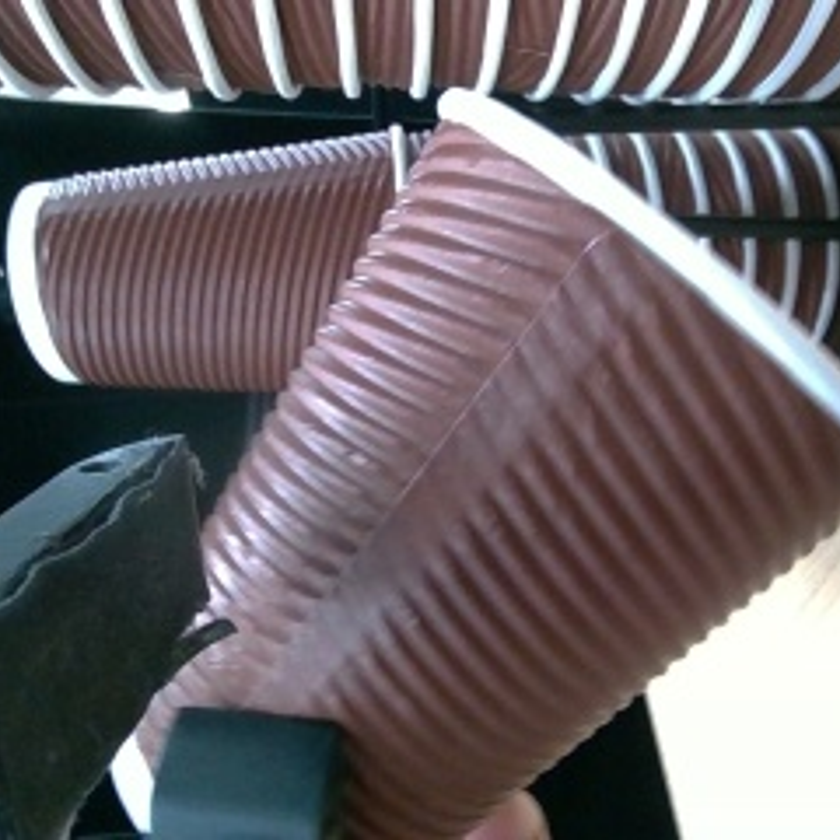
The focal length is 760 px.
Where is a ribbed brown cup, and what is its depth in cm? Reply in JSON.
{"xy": [187, 253], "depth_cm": 21.0}
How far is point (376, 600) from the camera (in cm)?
11.0
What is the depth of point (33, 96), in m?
0.169
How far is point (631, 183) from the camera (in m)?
0.211
